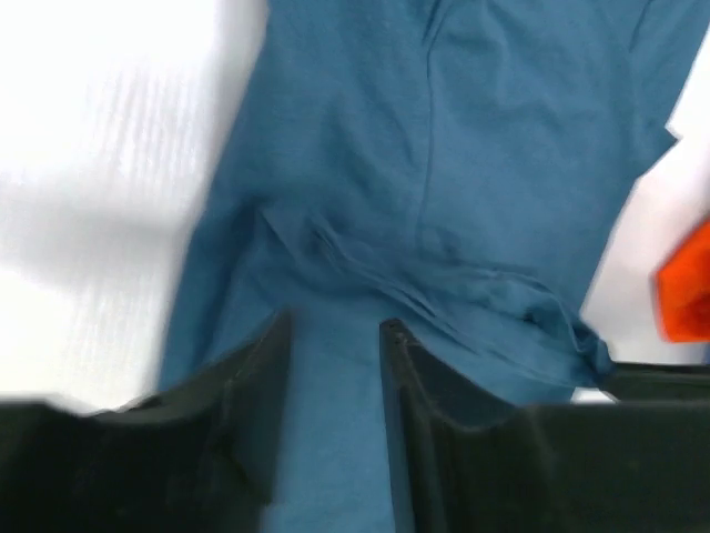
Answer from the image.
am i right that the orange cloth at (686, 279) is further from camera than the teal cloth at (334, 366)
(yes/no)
yes
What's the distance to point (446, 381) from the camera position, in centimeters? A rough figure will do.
It's roughly 9 centimeters from the lens.
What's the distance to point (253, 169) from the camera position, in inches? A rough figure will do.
The camera is 7 inches from point (253, 169).
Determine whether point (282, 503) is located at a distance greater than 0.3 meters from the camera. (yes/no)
no
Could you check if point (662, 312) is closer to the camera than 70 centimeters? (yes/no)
yes
